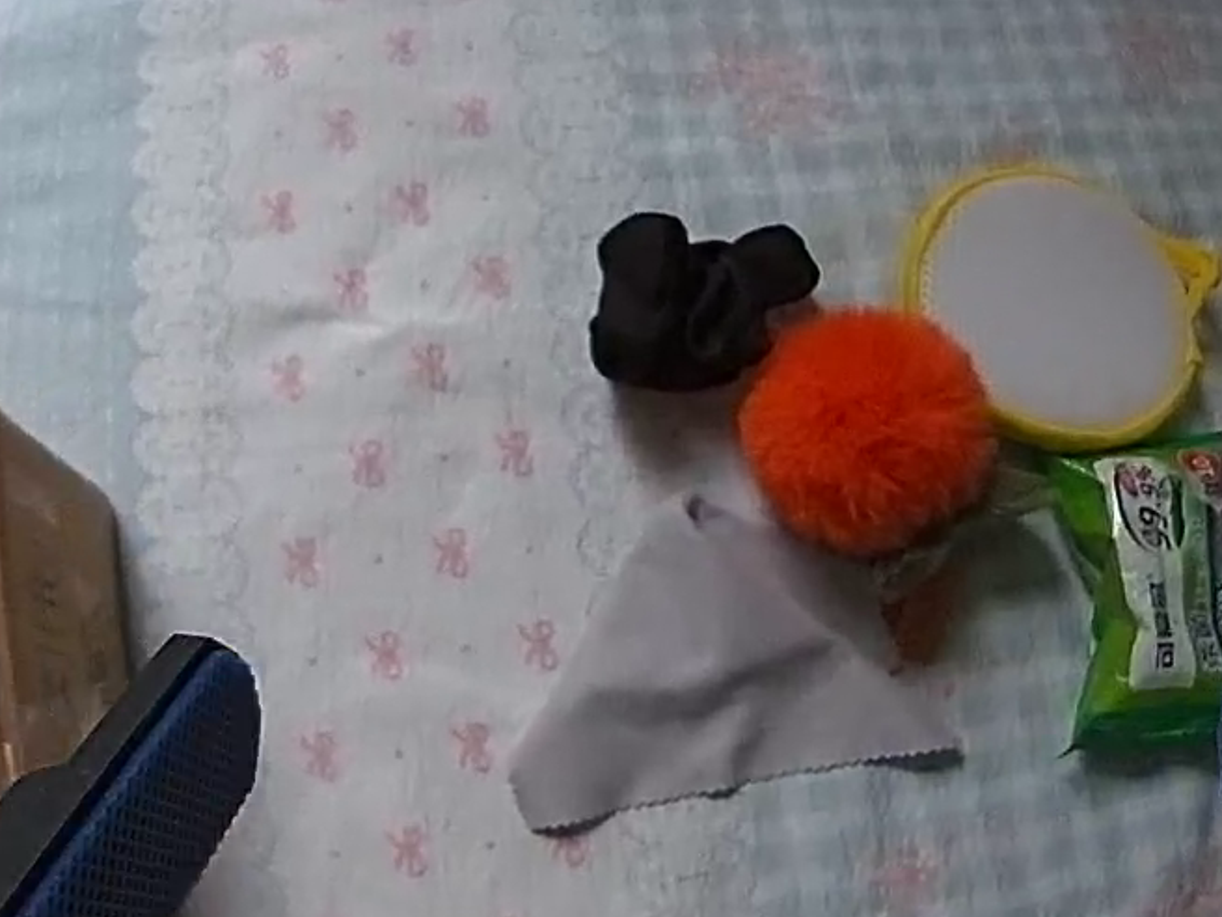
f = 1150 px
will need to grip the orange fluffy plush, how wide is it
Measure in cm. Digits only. 7.2
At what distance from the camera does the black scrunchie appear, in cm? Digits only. 34.8
